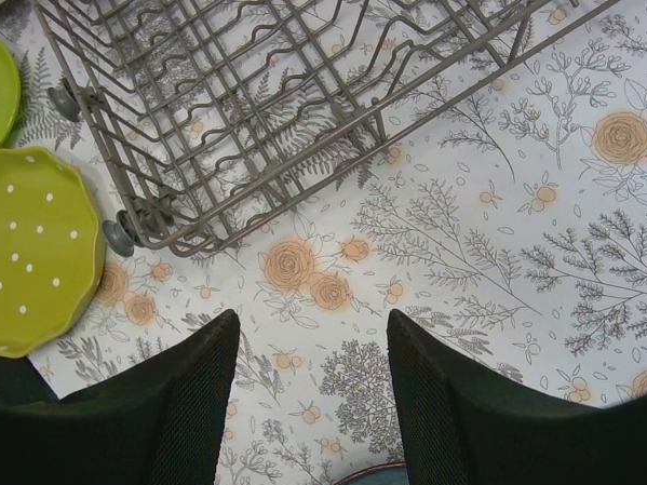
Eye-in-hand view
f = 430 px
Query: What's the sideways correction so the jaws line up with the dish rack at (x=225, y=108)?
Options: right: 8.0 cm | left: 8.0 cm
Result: left: 8.0 cm
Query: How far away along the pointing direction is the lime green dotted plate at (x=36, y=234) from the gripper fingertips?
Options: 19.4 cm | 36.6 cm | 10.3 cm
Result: 19.4 cm
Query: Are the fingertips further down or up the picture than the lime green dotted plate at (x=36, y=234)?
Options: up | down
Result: down
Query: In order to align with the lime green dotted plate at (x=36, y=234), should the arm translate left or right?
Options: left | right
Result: left
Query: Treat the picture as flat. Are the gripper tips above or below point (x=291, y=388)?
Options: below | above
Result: above
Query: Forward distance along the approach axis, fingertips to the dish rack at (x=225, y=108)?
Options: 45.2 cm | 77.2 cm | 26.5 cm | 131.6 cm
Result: 26.5 cm
